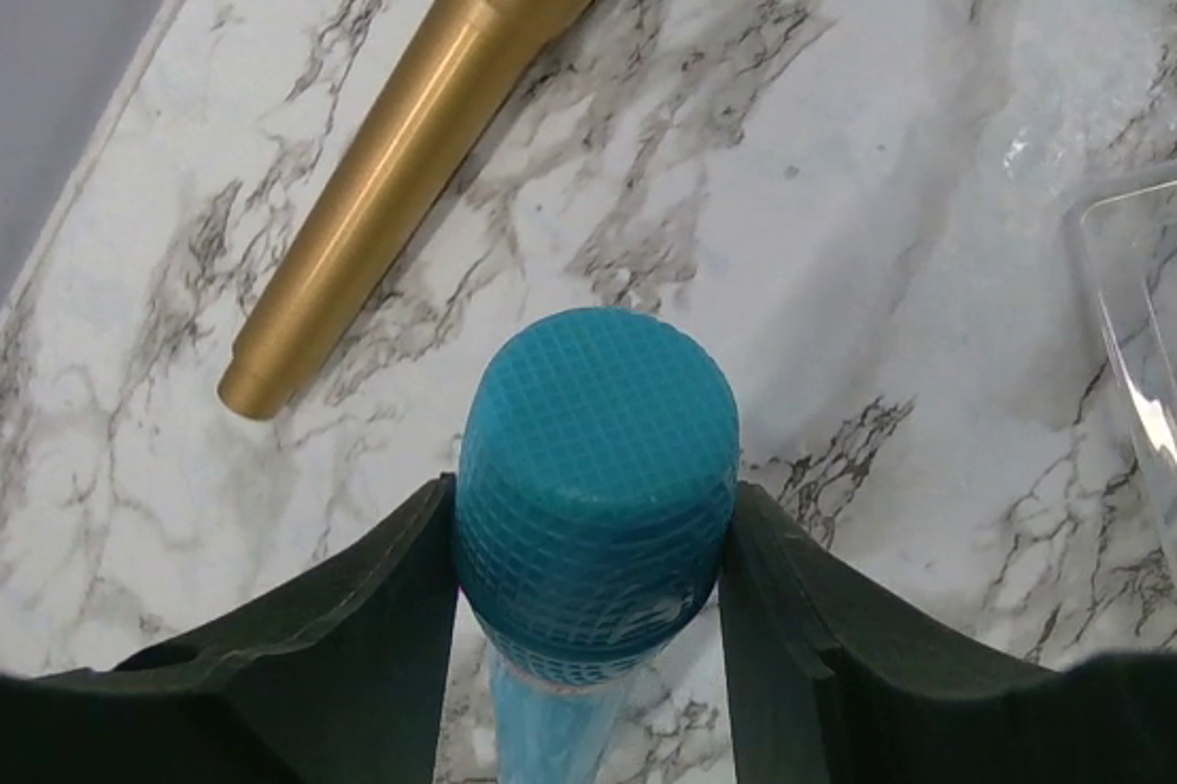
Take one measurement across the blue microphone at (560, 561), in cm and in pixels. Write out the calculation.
True size ≈ 4.0 cm
Edge pixels: (455, 552), (715, 576)
Apparent size = sqrt((715 - 455)^2 + (576 - 552)^2) = 261 px
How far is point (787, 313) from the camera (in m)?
0.268
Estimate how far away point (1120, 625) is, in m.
0.240
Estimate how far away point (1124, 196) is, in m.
0.232
